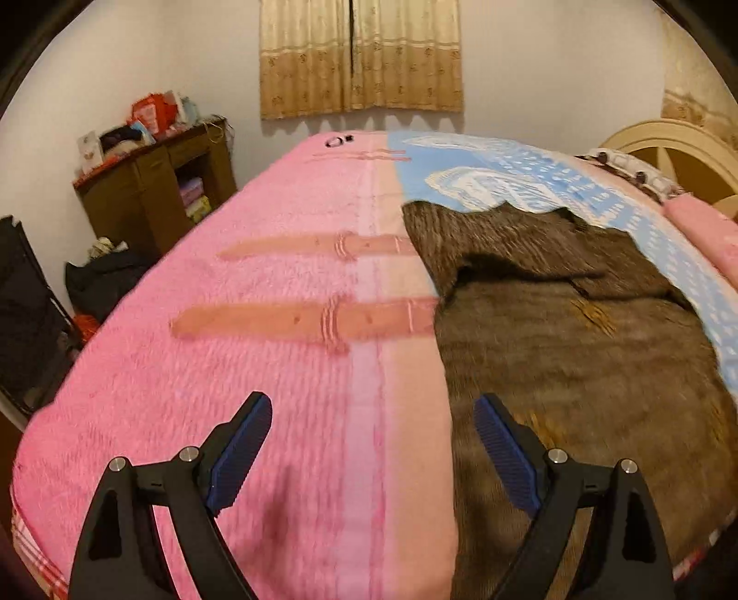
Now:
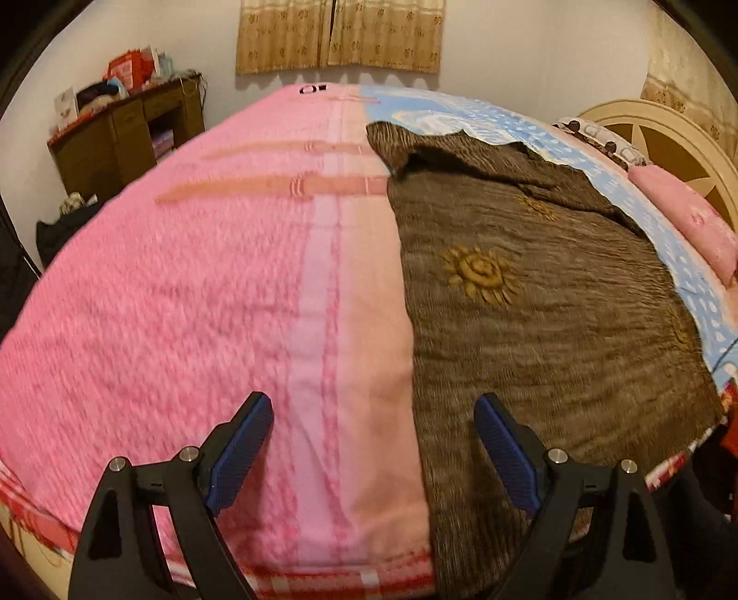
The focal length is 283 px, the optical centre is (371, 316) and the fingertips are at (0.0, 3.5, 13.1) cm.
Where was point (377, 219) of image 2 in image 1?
[424, 382]
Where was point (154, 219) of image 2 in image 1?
[170, 358]
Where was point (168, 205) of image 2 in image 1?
[183, 339]
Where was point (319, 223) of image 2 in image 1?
[359, 395]
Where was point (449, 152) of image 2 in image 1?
[501, 256]
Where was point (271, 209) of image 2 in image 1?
[301, 366]
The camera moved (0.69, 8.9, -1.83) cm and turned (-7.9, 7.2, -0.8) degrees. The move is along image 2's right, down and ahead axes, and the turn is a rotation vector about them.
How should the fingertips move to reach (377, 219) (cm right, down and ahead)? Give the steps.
Match in image 1: (424, 382)
Lens distortion: small
Without the rotation = (424, 382) rotated by (7.9, -7.2, 0.8) degrees = (386, 342)
Parallax in y = 342 - 219 = 123 px
Pixels from centre = 342 - 316 = 26 px
Depth = (focal length · move down - pixels from centre · move ahead) / parallax = (283 · 8.9 - 26 · (-1.83)) / 123 = (2518.7 - (-47.58)) / 123 = 2566.28 / 123 = 20.9 cm
Right of the camera ≈ 0.4 cm
Down from the camera ≈ -7.5 cm
From the fingertips = (right, down, depth) - fingertips = (0.4, -7.5, 20.9) - (0.0, 3.5, 13.1) = (0.4, -11.0, 7.8) cm
Is that point where the fingertips would close? no
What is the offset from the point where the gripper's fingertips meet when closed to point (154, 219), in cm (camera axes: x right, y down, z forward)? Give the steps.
Match in image 1: (170, 358)
Lens distortion: too large to triangulate
Depth by eye ≈ 17.9 cm
Right of the camera ≈ -18.6 cm
Down from the camera ≈ -8.4 cm
From the fingertips = (right, down, depth) - fingertips = (-18.6, -8.4, 17.9) - (0.0, 3.5, 13.1) = (-18.6, -11.9, 4.8) cm
Is that point where the fingertips would close? no
